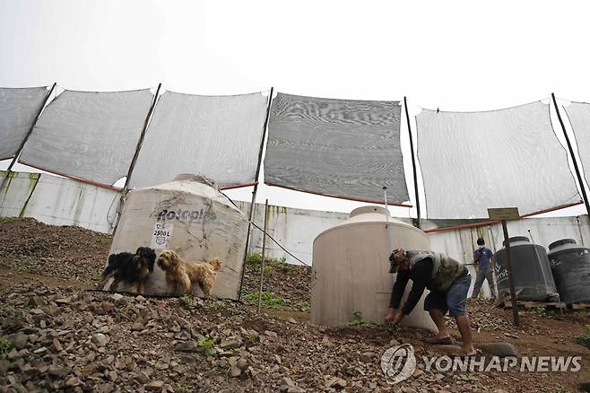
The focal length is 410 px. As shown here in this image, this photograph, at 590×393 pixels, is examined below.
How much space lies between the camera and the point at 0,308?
4.04 meters

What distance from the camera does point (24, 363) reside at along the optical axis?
3307mm

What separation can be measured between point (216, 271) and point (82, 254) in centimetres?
564

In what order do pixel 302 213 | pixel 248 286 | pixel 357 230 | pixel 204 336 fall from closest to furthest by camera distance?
pixel 204 336
pixel 357 230
pixel 248 286
pixel 302 213

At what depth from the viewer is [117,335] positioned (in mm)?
4047

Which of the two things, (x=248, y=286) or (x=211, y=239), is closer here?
(x=211, y=239)

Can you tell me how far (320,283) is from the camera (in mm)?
6258

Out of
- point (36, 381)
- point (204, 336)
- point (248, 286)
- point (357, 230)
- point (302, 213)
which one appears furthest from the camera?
point (302, 213)

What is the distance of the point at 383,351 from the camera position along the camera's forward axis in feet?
15.2

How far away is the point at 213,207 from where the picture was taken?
707 centimetres

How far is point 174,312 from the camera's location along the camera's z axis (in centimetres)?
498

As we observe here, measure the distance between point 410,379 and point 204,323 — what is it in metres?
2.33

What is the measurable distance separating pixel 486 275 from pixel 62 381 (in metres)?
9.09

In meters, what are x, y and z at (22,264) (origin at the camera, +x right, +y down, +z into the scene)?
(-6.07, 1.51, 9.23)

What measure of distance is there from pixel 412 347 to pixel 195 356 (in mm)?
2415

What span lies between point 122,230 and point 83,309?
2.44 meters

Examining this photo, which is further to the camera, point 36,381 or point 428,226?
point 428,226

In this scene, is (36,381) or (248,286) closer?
(36,381)

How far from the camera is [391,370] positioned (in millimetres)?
4223

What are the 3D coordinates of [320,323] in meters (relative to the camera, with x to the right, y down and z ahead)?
(0.37, 1.86, 6.07)

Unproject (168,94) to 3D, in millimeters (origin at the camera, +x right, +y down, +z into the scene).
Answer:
(-3812, -3057, 12438)

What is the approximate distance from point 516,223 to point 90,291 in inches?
428

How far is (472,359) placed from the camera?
4.66m
